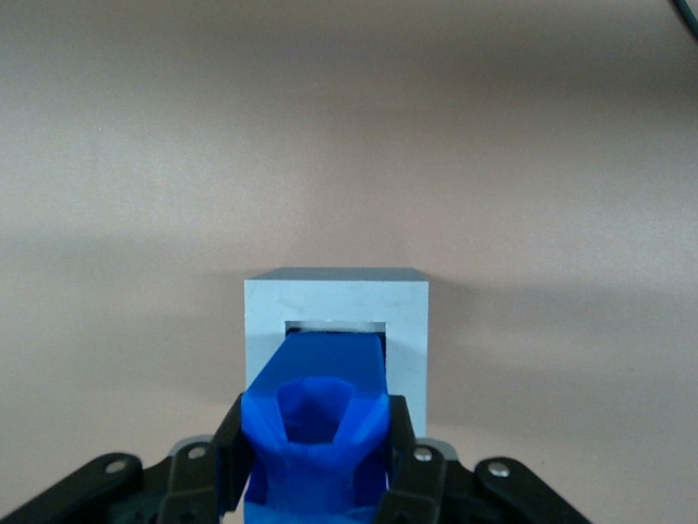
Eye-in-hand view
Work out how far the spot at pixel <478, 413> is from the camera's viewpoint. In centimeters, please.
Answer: 28.6 cm
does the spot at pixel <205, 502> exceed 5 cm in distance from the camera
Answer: Yes
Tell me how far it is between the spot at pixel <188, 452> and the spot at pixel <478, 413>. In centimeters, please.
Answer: 22.7 cm
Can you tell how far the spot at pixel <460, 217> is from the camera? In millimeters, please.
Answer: 283 mm
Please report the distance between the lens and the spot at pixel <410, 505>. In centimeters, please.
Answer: 7.9 cm
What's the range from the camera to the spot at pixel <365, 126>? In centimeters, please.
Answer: 28.2 cm
